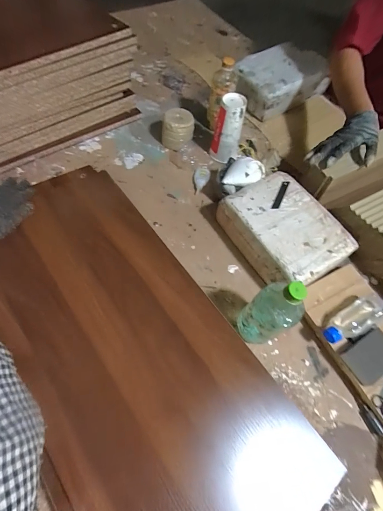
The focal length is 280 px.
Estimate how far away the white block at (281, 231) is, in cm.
64.9
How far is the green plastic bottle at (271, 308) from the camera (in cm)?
49.4
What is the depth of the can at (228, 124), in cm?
74.1
